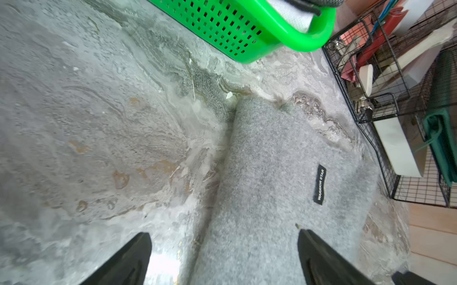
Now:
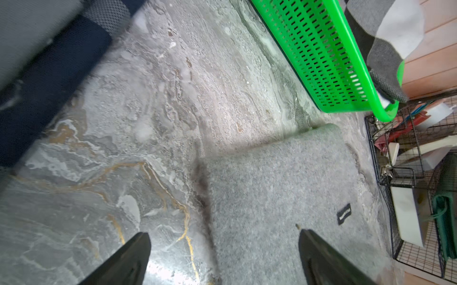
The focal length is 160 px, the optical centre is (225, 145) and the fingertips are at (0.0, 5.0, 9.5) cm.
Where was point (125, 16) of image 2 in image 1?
out of view
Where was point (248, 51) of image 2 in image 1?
[60, 17]
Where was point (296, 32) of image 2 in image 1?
out of view
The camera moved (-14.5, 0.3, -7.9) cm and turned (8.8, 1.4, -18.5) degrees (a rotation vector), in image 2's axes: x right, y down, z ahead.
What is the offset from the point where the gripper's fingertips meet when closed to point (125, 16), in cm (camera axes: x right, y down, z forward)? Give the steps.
Same point in image 1: out of view, so can't triangulate
Estimated depth ≈ 14.6 cm
Right of the camera ≈ -9.1 cm
Down from the camera ≈ -11.0 cm
From the fingertips = (right, down, depth) − fingertips = (-9.1, -11.0, 14.6) − (0.0, 5.0, 9.5) = (-9.1, -16.0, 5.1) cm
If I closed now, would that point be between the fingertips? no
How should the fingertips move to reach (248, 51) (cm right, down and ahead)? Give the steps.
Same point in image 1: (60, 17)
Lens distortion: small
Corrected for the turn = (60, 17) rotated by (-8.8, -1.4, 18.5) degrees = (114, 11)
Disparity in x = 114 − 248 = -134 px
Pixels from centre = 114 − 225 = -111 px
Depth = (focal length × move right − pixels from centre × move ahead) ÷ disparity = (160 × (-14.5) − (-111) × (-7.9)) ÷ (-134) = (-2320 − 876.9) ÷ (-134) = -3196.9 ÷ (-134) = 23.9 cm
Right of the camera ≈ 3.5 cm
Down from the camera ≈ -13.1 cm
From the fingertips = (right, down, depth) − fingertips = (3.5, -13.1, 23.9) − (0.0, 5.0, 9.5) = (3.5, -18.1, 14.4) cm
If I closed now, would that point be between the fingertips? no
